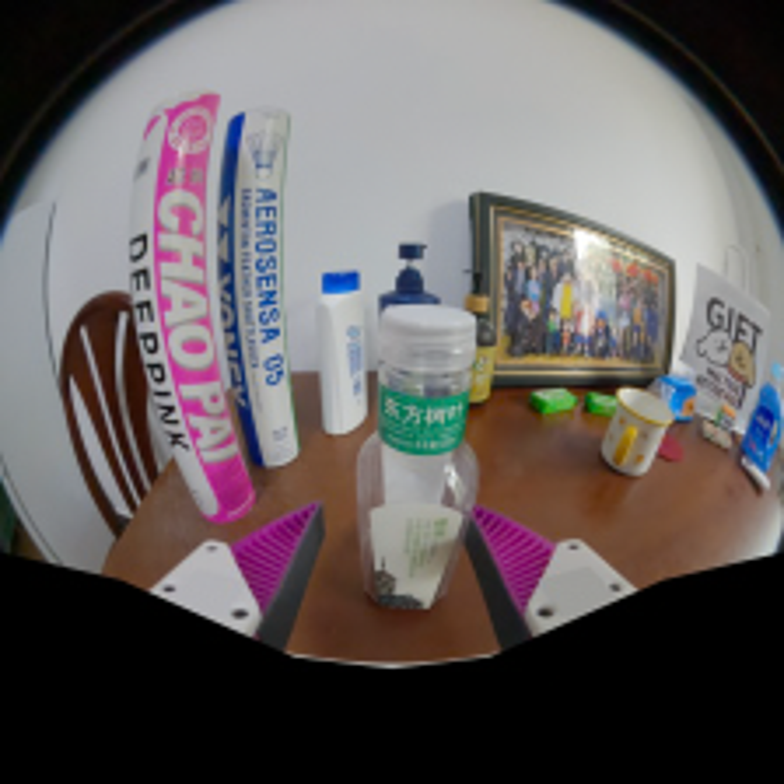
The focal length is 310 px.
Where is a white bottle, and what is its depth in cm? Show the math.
Pixel: (344, 355)
Opposite edges: (343, 274), (343, 432)
Size in pixels = 432 − 274 = 158 px
Physical size ≈ 19.4 cm
Depth = focal length × physical size ÷ size in pixels = 310 × 19.4 ÷ 158 = 38.1 cm
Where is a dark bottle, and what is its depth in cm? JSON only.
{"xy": [411, 271], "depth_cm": 36.9}
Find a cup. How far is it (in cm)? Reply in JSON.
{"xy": [635, 428], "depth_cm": 26.7}
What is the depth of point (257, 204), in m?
0.208
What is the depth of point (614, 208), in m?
0.467
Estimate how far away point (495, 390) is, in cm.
52.0
